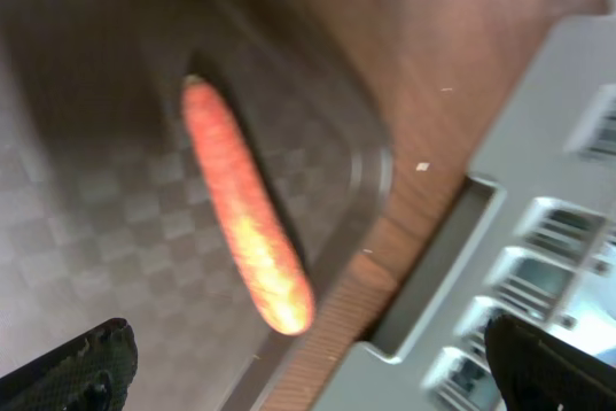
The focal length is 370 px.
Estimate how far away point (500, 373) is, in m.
0.09
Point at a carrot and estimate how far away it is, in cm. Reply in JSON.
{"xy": [260, 246], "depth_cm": 17.0}
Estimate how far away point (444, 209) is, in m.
0.30
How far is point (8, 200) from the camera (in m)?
0.12
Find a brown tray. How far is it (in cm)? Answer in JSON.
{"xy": [82, 243], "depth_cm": 14.0}
